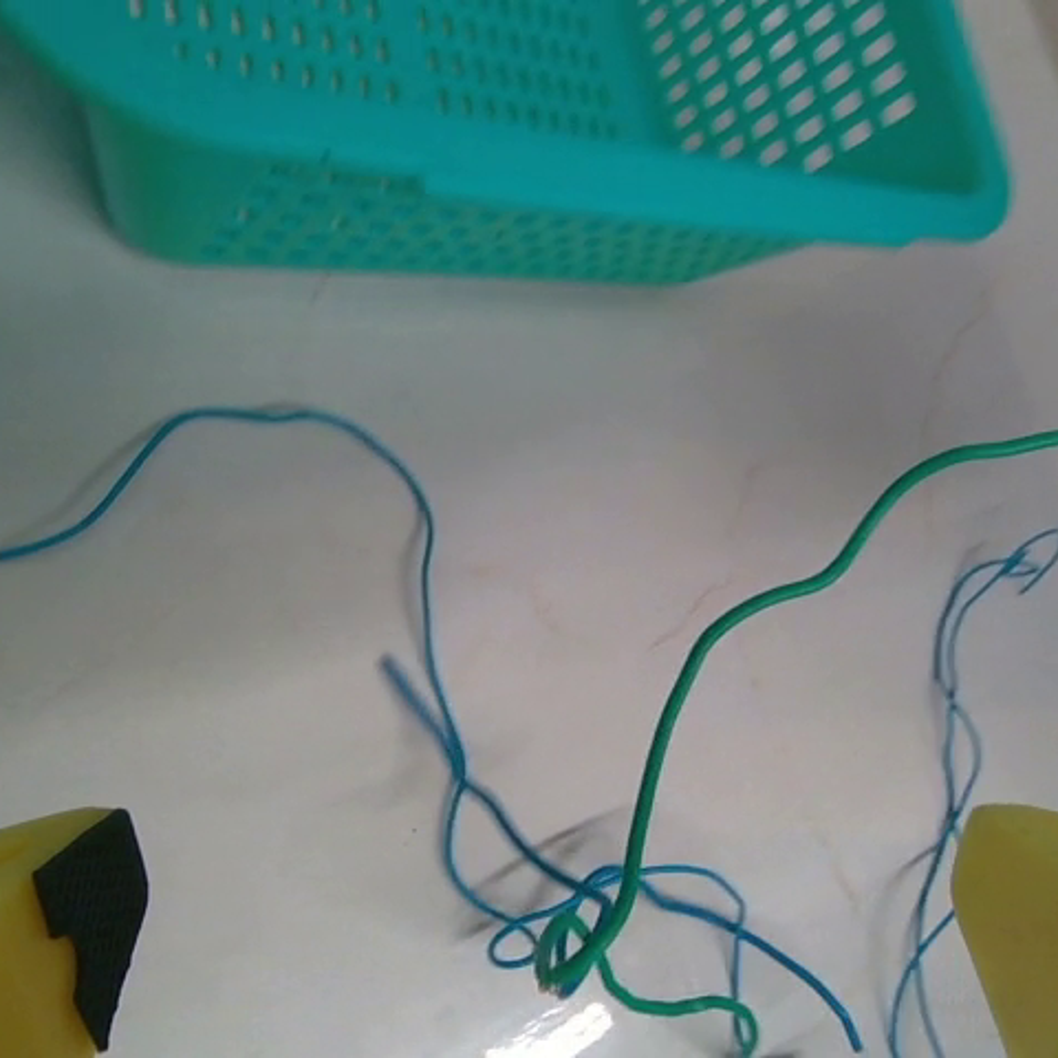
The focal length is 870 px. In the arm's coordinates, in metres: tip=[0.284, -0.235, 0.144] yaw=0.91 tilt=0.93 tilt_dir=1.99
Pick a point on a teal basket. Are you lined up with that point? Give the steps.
Teal basket: pixel (446, 159)
Spot straight below the gripper: (244, 840)
Offset right in the picture ≈ -0.004 m
Offset up in the picture ≈ 0.107 m
Picture right, in the arm's axes = (cos(yaw), sin(yaw)) = (cos(0.91), sin(0.91)) = (0.614, 0.790)
Picture up, in the arm's axes = (-sin(yaw), cos(yaw)) = (-0.790, 0.614)
Move = offset right · picture right + offset up · picture up = -0.004 · (0.614, 0.790) + 0.107 · (-0.790, 0.614) = (-0.087, 0.063) m
Goal = tip + move = (0.284, -0.235) + (-0.087, 0.063) = (0.197, -0.172) m
Distance to move = √((-0.087)² + 0.063²) = 0.107 m
Lined up (within 0.02 m)? 0.107 ≥ 0.02, so no
